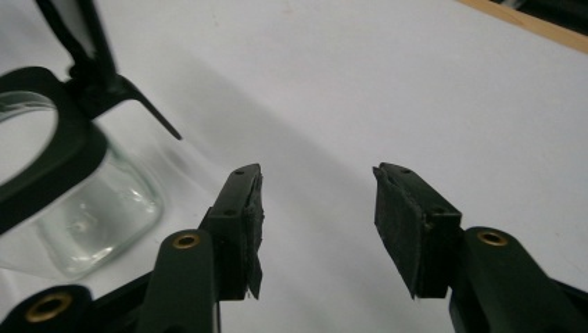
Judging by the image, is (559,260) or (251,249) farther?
(559,260)

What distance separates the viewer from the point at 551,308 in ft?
0.165

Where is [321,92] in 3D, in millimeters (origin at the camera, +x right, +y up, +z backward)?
(22, 60, -239)

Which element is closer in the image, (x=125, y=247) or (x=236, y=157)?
(x=125, y=247)

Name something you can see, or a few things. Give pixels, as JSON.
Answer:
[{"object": "jar", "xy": [65, 208]}]

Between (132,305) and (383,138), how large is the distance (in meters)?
0.187

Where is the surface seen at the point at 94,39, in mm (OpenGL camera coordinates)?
(-81, 52, -122)

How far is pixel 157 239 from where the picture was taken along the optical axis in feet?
0.607

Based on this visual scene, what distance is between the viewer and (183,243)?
0.069m

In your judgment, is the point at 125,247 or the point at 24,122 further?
the point at 24,122

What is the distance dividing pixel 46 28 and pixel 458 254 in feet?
1.317

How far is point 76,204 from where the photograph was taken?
0.194 meters

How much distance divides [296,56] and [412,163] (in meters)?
0.136

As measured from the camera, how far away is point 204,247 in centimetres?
6.6

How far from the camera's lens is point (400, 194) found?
8.3 cm

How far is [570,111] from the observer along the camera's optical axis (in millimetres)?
217

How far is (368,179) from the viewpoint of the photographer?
198 millimetres
